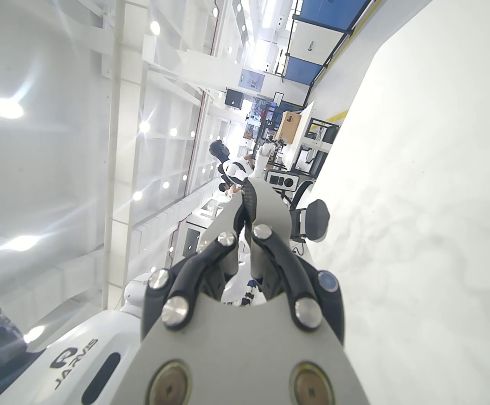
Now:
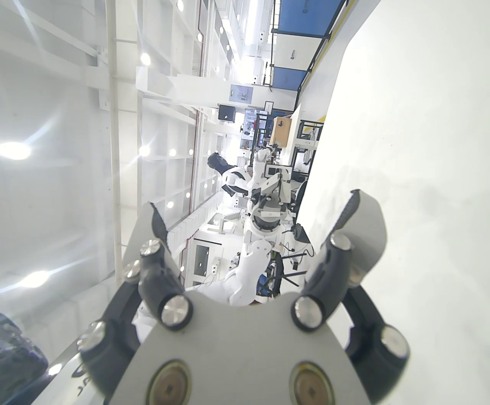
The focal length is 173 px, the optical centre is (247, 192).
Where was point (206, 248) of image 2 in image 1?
[197, 232]
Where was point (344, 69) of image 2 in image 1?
[372, 74]
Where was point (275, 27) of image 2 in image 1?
[297, 13]
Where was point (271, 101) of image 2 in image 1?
[281, 92]
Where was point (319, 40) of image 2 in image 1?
[340, 34]
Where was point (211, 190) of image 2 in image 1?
[208, 176]
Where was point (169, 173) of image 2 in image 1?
[168, 154]
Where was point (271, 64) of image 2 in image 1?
[286, 53]
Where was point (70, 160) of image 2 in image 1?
[65, 126]
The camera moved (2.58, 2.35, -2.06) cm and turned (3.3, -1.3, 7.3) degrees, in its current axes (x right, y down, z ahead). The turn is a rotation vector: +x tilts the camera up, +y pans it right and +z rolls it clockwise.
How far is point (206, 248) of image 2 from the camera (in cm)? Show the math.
In image 1: (197, 232)
Lens distortion: small
With the camera's turn undone = (197, 232) rotated by (-3.3, 1.3, -7.3) degrees = (207, 248)
Shift in x = 207 - 206 = 1 px, too small to triangulate
Depth by eye ~ 602.3 cm
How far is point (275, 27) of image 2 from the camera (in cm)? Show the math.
In image 1: (297, 13)
Lens distortion: small
With the camera's turn undone = (297, 13) rotated by (-3.3, 1.3, -7.3) degrees = (277, 27)
Shift in x = 277 - 275 = 2 px, too small to triangulate
Depth by eye ~ 296.4 cm
